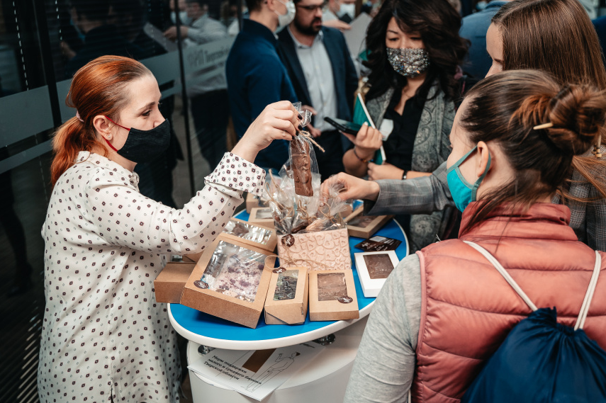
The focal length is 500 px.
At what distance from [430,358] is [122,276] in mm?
1032

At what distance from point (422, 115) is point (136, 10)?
6.36 feet

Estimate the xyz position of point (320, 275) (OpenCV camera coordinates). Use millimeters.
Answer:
(57, 252, 1703)

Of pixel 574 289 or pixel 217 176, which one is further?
pixel 217 176

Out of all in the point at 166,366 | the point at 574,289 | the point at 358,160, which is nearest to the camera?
the point at 574,289

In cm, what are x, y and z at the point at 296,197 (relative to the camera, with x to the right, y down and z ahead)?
(-2, -2, 176)

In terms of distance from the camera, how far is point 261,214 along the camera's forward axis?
7.34 ft

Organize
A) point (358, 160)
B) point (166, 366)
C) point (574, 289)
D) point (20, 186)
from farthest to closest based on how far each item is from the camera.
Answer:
point (358, 160)
point (20, 186)
point (166, 366)
point (574, 289)

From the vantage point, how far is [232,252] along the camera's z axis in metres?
1.77

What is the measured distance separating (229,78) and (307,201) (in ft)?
6.06

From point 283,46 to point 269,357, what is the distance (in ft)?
8.88

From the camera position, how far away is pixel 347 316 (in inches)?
60.1

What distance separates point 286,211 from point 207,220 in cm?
39

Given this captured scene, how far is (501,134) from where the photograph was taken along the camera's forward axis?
3.43 feet

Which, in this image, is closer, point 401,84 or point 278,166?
point 401,84

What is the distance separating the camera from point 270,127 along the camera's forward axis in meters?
1.47

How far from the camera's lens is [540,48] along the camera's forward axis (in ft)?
4.98

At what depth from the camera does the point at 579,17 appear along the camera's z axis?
1497 mm

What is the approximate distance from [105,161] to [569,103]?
50.1 inches

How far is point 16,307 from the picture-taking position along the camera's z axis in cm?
212

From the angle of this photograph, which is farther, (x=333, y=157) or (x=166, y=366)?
(x=333, y=157)

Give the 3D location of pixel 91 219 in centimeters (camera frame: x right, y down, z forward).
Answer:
(-62, 5, 147)

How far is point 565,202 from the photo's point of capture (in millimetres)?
1468
